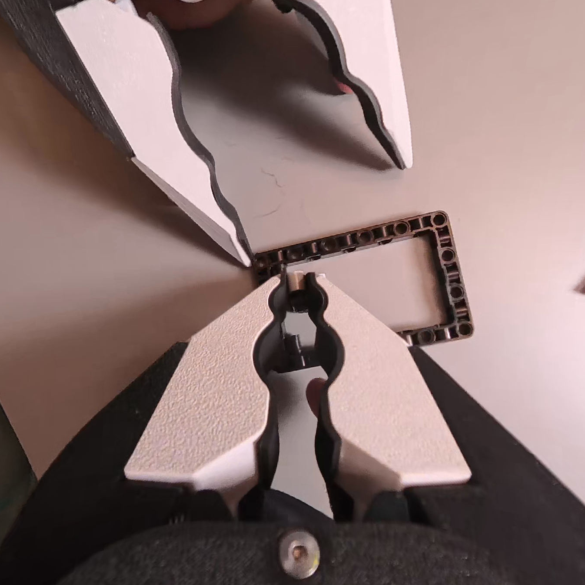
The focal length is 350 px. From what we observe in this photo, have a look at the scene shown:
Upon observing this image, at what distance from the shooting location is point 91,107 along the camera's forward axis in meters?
0.12

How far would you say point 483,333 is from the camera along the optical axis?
15.2 cm

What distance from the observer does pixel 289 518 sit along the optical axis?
0.484ft

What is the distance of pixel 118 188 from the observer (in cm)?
18.7

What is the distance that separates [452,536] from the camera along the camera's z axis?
4.9 cm

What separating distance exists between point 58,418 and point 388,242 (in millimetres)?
190

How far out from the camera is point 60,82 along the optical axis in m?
0.11

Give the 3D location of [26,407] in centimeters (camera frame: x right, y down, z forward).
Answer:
(-14.1, 6.2, 18.6)

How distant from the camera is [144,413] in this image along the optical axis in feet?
0.24

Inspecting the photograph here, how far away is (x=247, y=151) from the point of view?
0.581 feet

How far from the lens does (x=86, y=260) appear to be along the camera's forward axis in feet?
0.61

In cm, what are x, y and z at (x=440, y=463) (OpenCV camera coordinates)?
(2.8, 3.2, 6.3)

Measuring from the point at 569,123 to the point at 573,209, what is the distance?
3.8cm

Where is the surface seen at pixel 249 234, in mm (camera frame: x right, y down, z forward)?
(-21, -28, 174)
